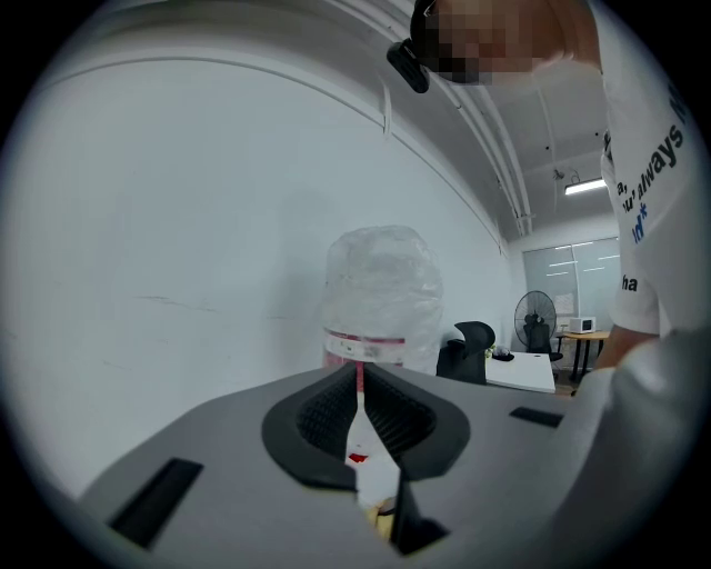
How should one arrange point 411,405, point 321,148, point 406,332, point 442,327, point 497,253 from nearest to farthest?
point 411,405, point 406,332, point 321,148, point 442,327, point 497,253

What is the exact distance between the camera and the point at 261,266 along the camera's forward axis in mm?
376

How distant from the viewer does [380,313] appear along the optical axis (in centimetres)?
24.9

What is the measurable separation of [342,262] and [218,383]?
396mm

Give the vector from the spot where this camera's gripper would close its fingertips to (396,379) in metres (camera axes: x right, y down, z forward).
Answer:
(0.013, -0.001, -0.029)

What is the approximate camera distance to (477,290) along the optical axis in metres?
1.183

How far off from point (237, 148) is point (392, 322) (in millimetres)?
594

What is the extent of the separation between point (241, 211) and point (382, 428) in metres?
0.483

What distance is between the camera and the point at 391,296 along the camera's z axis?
0.247 m

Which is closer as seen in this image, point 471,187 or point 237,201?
point 237,201

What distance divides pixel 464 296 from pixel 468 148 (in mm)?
1886

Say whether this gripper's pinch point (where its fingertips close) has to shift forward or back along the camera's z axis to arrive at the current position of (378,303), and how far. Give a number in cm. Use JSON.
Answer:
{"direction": "forward", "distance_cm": 14.0}

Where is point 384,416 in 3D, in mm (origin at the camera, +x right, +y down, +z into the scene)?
(16, 77, 80)

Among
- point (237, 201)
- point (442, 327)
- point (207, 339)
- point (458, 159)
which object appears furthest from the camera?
point (458, 159)

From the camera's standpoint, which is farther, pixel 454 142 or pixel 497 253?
pixel 497 253

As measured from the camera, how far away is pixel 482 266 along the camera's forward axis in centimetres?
133.6

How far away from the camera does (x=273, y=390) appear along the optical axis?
69 millimetres

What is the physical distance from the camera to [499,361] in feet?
3.370

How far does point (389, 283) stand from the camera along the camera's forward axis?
0.812ft

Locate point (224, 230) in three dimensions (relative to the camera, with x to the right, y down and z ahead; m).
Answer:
(-0.311, -0.121, 0.329)

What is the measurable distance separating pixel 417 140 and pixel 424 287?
120.3 centimetres

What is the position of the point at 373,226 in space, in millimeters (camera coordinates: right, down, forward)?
(64, -204, 594)

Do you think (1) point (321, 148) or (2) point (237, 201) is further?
(1) point (321, 148)

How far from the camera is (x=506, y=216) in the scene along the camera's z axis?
102.48 inches

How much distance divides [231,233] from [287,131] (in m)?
0.398

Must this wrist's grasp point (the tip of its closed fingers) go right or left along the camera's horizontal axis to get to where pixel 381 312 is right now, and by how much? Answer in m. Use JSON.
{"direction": "right", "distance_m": 0.030}

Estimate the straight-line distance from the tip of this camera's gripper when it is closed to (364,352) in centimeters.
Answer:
16.1
